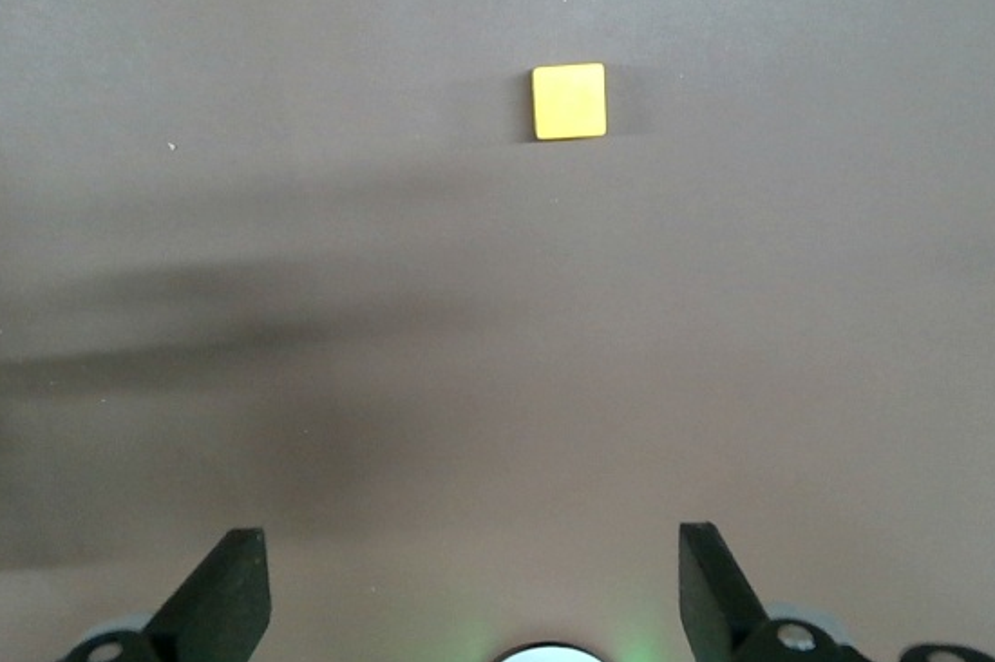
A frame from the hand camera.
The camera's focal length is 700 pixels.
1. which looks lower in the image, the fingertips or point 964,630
point 964,630
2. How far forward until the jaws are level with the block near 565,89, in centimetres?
35.0 cm
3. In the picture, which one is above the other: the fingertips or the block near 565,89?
the block near 565,89
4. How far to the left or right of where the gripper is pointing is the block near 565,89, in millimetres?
right 46 mm
